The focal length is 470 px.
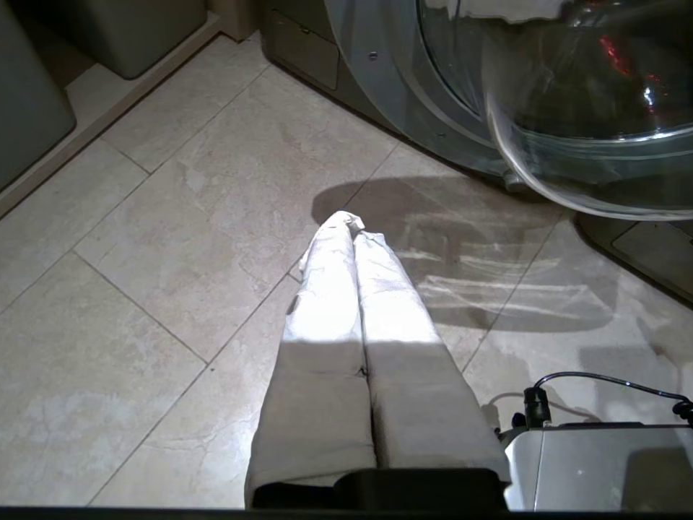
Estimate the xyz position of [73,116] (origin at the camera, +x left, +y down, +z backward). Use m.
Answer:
(0.509, -0.268, -0.839)

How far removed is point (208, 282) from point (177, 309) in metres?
0.069

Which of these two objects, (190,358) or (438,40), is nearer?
(438,40)

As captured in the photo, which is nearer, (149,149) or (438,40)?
(438,40)

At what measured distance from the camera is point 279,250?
82.5cm

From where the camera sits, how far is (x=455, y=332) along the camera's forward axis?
794mm

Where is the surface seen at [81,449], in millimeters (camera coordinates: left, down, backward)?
(395, 283, -665)

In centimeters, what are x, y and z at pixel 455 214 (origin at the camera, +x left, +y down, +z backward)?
(-19.6, -8.1, -87.5)

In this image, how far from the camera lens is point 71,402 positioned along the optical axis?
0.692 meters

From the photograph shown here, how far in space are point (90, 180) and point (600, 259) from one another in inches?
36.61

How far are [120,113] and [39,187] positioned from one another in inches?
8.32

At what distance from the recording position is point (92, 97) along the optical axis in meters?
0.882

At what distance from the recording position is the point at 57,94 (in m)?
0.762

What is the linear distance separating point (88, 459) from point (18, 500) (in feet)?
0.371

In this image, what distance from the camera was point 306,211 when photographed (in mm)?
862

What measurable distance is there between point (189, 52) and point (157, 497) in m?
0.845

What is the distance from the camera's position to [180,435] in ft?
2.272

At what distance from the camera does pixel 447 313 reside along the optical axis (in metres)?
0.804

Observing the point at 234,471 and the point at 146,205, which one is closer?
the point at 234,471

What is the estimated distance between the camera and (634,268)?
0.825 meters

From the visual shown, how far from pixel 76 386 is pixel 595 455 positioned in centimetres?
71.3

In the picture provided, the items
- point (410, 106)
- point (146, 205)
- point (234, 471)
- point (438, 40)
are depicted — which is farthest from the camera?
point (146, 205)

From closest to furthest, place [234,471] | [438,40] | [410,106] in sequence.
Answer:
[438,40] → [410,106] → [234,471]
